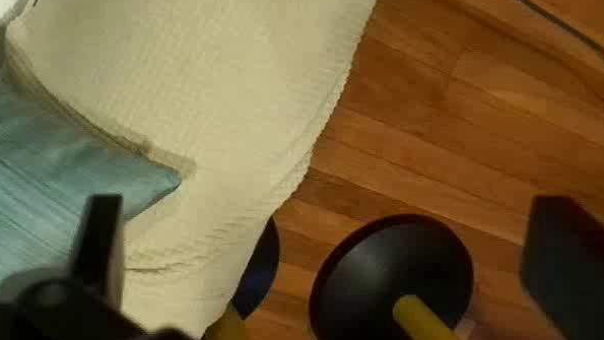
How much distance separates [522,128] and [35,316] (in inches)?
70.84

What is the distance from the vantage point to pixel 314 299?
1.773 meters

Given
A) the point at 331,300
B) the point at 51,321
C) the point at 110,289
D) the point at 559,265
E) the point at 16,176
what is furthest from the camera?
the point at 331,300

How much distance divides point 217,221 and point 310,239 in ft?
3.914

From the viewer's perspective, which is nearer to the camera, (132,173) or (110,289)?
(110,289)

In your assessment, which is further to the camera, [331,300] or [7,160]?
[331,300]

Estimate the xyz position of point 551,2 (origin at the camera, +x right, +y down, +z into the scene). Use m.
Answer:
(0.525, -0.362, 1.701)

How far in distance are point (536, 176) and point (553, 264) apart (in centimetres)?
180.2

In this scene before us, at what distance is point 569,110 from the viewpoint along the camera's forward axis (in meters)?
1.846

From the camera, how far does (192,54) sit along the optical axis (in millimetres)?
497

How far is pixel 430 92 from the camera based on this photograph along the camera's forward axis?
5.541ft

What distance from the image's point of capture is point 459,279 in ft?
6.236

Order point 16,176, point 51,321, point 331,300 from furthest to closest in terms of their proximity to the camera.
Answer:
point 331,300 → point 16,176 → point 51,321

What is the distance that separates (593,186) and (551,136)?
0.204 m

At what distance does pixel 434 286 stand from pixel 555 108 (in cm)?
50.0

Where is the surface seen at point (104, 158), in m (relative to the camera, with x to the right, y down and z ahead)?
(-0.127, -0.007, 0.466)

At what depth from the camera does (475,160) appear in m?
1.808

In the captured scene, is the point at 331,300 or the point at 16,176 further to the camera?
the point at 331,300

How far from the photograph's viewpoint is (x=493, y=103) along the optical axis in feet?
5.775

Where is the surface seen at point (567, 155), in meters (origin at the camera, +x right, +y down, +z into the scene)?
(0.618, -0.036, 1.899)

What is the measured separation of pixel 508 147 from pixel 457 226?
21.8 cm

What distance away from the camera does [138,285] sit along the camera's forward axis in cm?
53.8

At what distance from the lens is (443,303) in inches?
75.17
